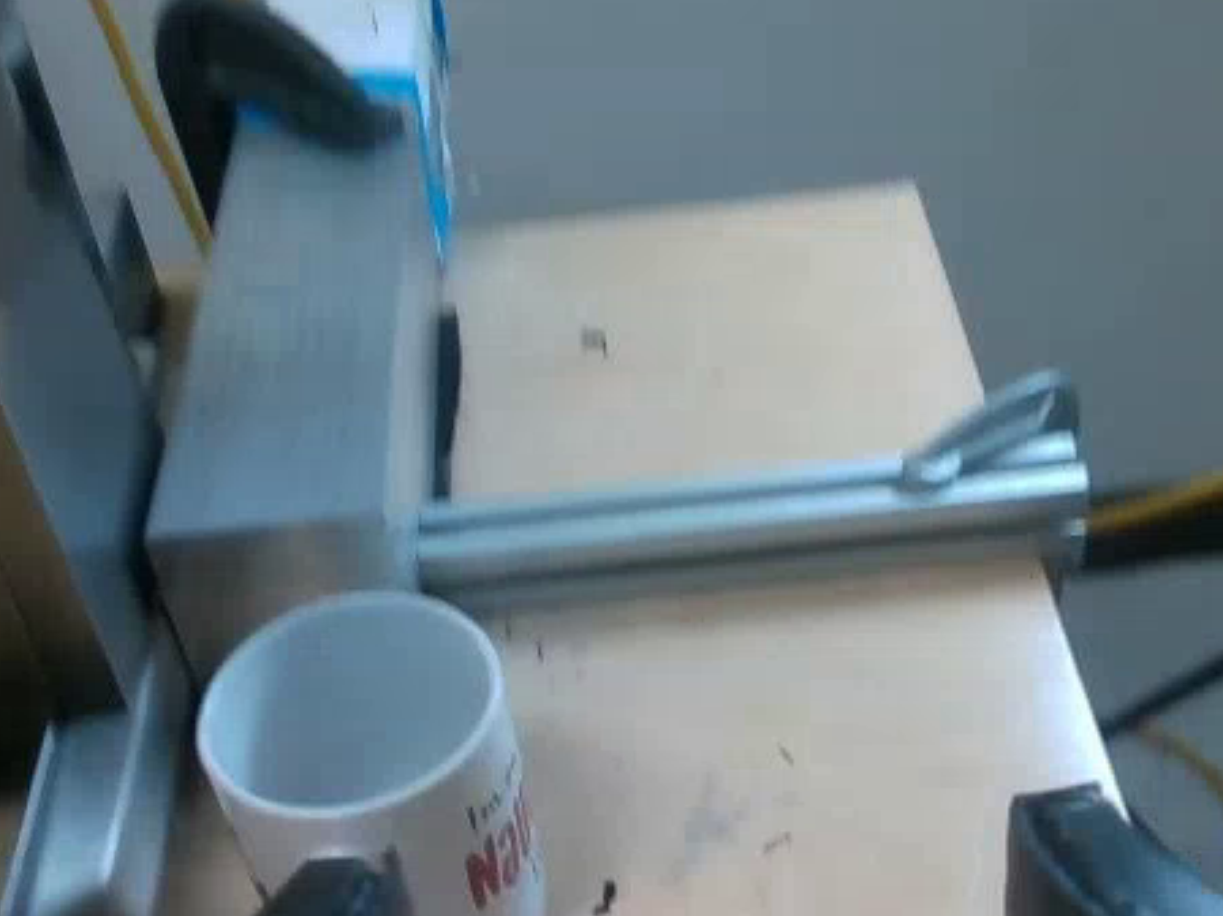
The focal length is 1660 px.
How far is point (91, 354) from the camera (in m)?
0.52
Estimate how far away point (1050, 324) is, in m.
1.47
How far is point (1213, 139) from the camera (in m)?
1.36
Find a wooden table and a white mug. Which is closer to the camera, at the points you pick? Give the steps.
Wooden table: pixel (800, 710), depth ≈ 55.8 cm
White mug: pixel (370, 770), depth ≈ 50.6 cm
Depths: 50.6 < 55.8
Closer to the camera: white mug
